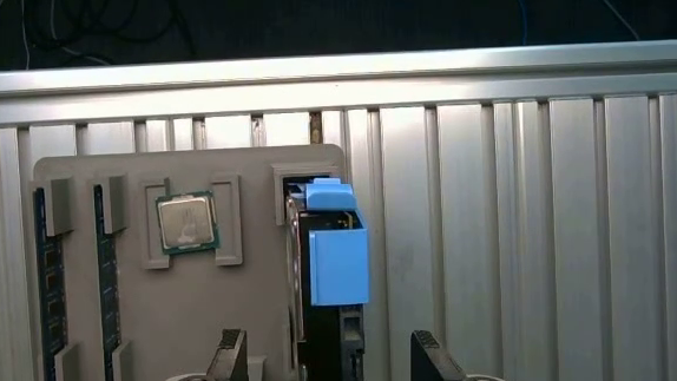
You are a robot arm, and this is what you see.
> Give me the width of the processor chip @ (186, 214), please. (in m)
About 0.035 metres
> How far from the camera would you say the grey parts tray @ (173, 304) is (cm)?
About 31.1 centimetres
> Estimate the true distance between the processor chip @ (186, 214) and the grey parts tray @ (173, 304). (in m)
About 0.065 metres
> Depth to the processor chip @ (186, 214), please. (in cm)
About 29.7 centimetres
